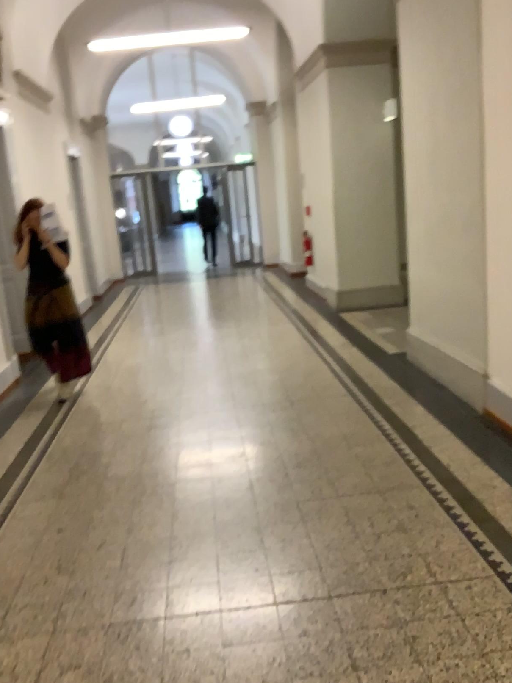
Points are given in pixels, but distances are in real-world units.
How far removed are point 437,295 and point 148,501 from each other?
2569 millimetres

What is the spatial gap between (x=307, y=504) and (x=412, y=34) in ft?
10.7

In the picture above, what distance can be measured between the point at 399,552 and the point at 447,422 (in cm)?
153

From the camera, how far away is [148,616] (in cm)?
249

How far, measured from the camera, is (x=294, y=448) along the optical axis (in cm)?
403

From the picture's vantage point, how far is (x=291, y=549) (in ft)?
9.41

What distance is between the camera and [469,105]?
13.2 feet

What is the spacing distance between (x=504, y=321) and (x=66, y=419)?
3.08 m

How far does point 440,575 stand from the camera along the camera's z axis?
2.58 m

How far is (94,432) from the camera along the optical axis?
15.3ft

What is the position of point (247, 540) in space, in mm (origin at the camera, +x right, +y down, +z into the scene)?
(-39, 865, 2983)

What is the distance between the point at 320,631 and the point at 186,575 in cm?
66

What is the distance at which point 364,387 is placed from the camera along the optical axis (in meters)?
4.97

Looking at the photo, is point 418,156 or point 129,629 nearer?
point 129,629

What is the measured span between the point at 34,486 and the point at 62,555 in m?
0.92

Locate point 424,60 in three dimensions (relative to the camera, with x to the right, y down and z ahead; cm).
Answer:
(112, -186, 453)

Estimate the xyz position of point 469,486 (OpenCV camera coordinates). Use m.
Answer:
(1.03, 0.70, 3.31)

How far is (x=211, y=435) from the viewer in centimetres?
436

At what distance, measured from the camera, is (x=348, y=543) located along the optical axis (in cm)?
288
